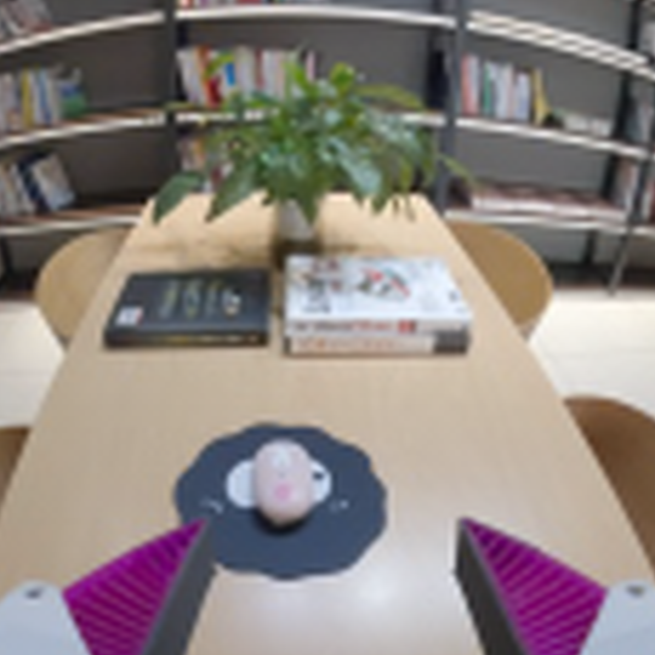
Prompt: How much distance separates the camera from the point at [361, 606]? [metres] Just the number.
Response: 0.401

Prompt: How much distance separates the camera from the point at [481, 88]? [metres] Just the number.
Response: 1.922

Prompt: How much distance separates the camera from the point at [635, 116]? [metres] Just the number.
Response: 2.011

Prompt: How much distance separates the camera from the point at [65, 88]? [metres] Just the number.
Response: 1.800

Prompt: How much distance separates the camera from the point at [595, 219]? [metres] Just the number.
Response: 2.203

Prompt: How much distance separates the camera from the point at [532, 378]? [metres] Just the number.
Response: 0.679

